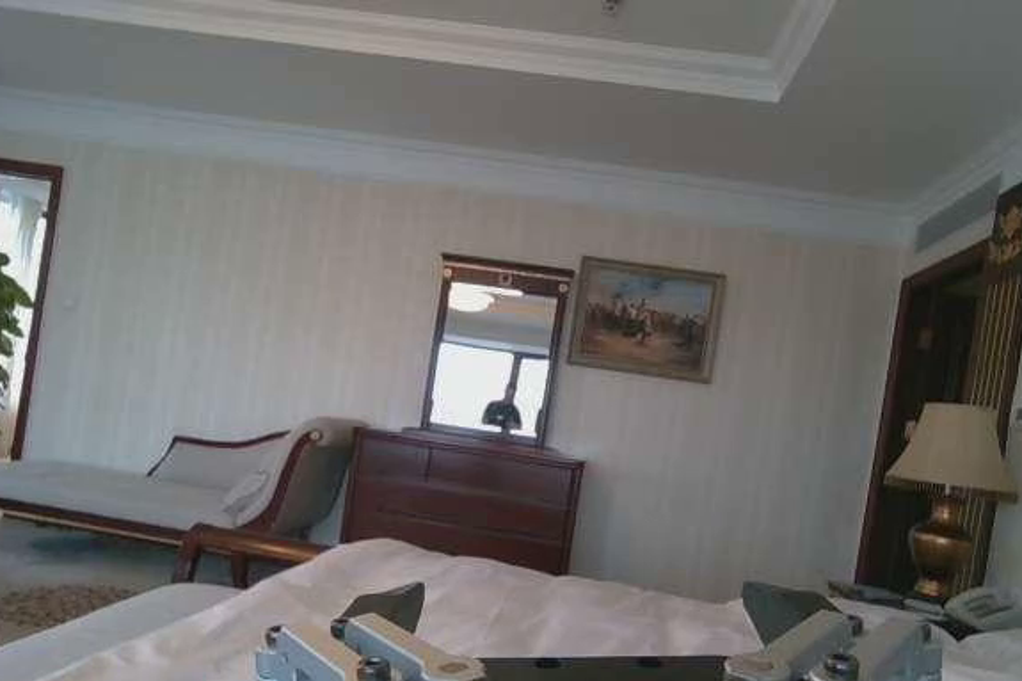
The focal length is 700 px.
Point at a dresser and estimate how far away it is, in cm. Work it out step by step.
Position in the image: (495, 498)
Endpoints: (348, 479), (575, 514)
Size in the image = sqrt((575 - 348)^2 + (514 - 479)^2) = 230 px
Physical size ≈ 110.0 cm
Distance = focal length * physical size / size in the image = 700 * 110.0 / 230 = 334.8 cm
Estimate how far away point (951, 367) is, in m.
3.390
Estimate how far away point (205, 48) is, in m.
3.027
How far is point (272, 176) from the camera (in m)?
3.813
